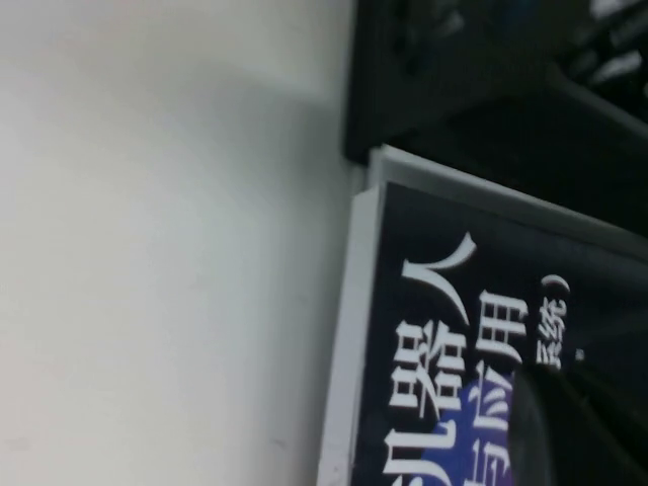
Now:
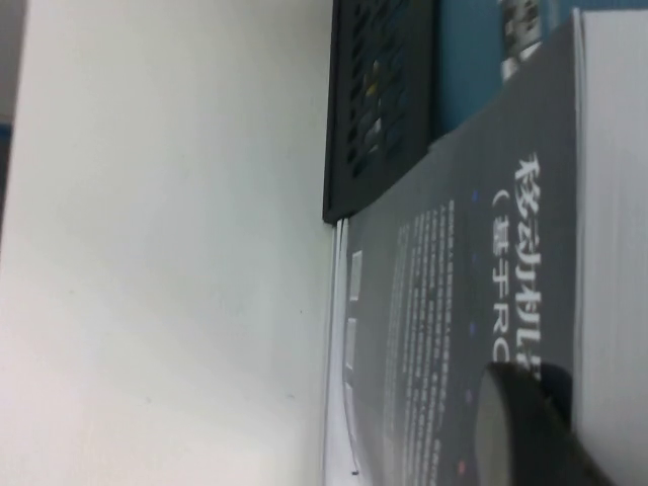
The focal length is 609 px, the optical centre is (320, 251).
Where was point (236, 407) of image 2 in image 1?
[174, 446]
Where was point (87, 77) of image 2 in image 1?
out of view
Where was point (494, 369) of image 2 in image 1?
on the gripper
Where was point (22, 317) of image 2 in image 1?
out of view
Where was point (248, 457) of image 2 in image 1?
out of view
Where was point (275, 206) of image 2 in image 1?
[264, 121]
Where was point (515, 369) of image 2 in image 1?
on the gripper
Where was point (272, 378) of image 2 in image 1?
[238, 398]
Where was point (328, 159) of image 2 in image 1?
[352, 59]
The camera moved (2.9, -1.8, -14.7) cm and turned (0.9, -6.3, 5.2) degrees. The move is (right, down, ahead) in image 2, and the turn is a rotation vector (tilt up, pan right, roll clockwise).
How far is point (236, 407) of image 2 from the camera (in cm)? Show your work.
Match in image 1: (174, 446)
Lens distortion: small
With the camera's turn undone = (174, 446) rotated by (-0.9, 6.3, -5.2) degrees = (261, 462)
Disparity in y = 462 − 407 = 55 px
Pixels from centre = 462 − 251 = 211 px
Depth = (focal length × move down − pixels from centre × move ahead) ÷ disparity = (609 × (-1.8) − 211 × (-14.7)) ÷ 55 = (-1096.2 − (-3101.7)) ÷ 55 = 2005.5 ÷ 55 = 36.5 cm
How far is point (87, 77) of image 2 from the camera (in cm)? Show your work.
Match in image 1: out of view, so can't triangulate
Estimated depth ≈ 36.1 cm
